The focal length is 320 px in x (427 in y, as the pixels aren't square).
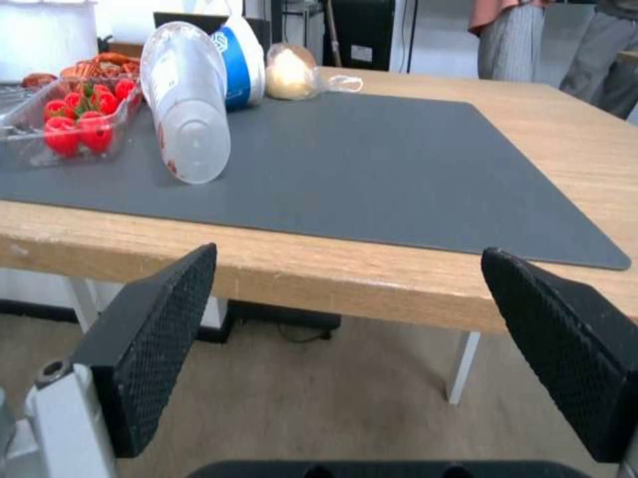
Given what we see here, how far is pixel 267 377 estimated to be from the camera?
1055 millimetres

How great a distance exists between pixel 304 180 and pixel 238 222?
0.074 m

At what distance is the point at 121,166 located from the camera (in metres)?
0.289

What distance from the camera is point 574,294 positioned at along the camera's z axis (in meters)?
0.087

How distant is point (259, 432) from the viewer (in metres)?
0.920

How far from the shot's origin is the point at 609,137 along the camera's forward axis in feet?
1.273

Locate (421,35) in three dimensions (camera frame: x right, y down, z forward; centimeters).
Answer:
(82.9, -126.5, 263.6)

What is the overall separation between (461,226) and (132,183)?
25.9 cm

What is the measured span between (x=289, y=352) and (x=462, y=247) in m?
0.992

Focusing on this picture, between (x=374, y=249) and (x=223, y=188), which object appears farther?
(x=223, y=188)

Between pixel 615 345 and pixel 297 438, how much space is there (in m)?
0.943

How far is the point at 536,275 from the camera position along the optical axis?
95 millimetres

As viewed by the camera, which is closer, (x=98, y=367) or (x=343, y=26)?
(x=98, y=367)

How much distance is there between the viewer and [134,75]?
451 millimetres

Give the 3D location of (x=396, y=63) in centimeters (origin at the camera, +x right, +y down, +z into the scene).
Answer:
(63.7, -112.0, 270.8)

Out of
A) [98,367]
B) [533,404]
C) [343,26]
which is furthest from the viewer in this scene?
[343,26]

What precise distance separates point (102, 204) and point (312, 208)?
15.6 centimetres

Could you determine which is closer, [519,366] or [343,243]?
[343,243]

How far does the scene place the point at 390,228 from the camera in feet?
0.721

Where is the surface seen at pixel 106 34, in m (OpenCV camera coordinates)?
(-0.534, -0.383, 0.789)

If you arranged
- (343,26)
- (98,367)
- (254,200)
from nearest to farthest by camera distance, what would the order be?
(98,367) < (254,200) < (343,26)

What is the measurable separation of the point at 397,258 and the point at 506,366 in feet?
3.786

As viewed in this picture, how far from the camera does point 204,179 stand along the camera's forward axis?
0.267m
